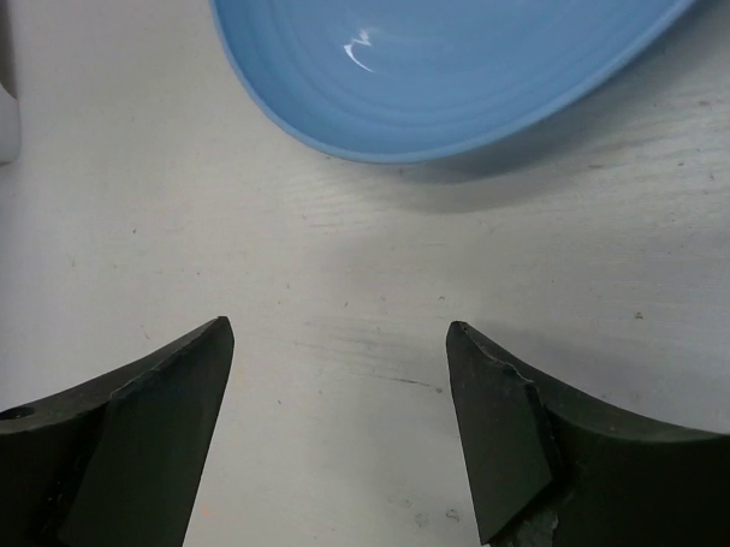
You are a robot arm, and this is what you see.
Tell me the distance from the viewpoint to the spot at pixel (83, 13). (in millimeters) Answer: 310 millimeters
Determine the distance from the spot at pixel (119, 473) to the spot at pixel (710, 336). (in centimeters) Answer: 14 centimeters
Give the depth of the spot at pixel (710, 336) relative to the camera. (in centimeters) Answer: 12 centimeters
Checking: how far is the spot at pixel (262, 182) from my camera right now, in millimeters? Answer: 221 millimeters
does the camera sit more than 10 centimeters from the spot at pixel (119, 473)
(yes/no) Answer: No
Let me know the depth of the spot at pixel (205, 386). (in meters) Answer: 0.13 meters
